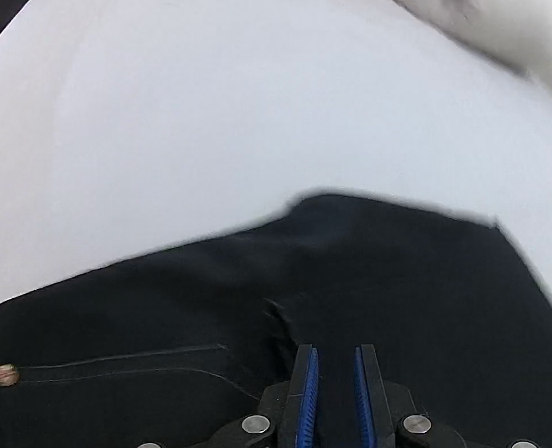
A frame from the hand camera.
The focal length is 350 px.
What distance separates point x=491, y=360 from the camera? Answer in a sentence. Point x=491, y=360 is at a depth of 19.6 centimeters.
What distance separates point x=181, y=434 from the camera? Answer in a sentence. Point x=181, y=434 is at a depth of 12.5 centimeters.
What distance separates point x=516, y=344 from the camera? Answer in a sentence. Point x=516, y=344 is at a depth of 21.1 centimeters.
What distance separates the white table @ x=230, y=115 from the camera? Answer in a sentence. The white table @ x=230, y=115 is at a depth of 29.8 centimeters.
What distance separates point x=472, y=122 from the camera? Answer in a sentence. Point x=472, y=122 is at a depth of 47.5 centimeters.
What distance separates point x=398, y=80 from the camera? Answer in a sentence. Point x=398, y=80 is at a depth of 46.1 centimeters.
